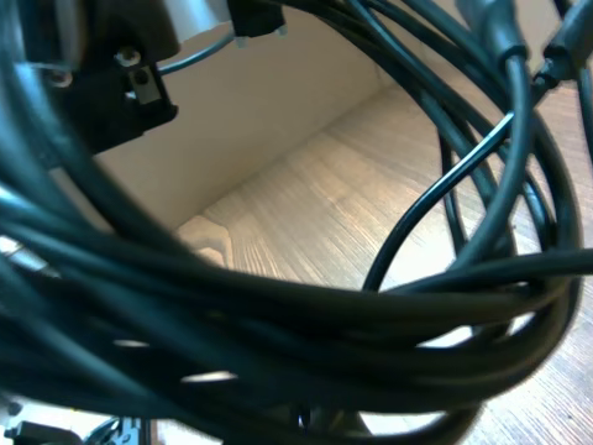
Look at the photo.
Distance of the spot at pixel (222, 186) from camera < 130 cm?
Yes.
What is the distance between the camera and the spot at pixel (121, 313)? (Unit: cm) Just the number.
6.5
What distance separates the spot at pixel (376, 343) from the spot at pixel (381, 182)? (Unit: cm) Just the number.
58.0
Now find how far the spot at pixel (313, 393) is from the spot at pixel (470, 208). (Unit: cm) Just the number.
48.4
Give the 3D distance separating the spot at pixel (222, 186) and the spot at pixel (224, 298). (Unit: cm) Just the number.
80.9
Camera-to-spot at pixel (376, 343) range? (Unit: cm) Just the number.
7.0
